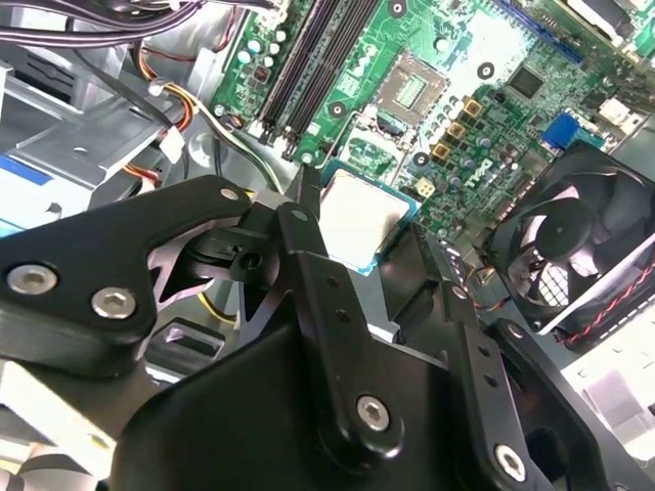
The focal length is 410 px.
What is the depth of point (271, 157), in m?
0.32
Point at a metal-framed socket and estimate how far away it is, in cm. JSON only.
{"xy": [412, 88], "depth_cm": 28.3}
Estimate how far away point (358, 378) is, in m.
0.07
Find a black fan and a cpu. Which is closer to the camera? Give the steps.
Black fan: pixel (568, 247), depth ≈ 22.4 cm
Cpu: pixel (359, 214), depth ≈ 15.2 cm
Compare the depths: 15.2 < 22.4
Answer: cpu
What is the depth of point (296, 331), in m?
0.08
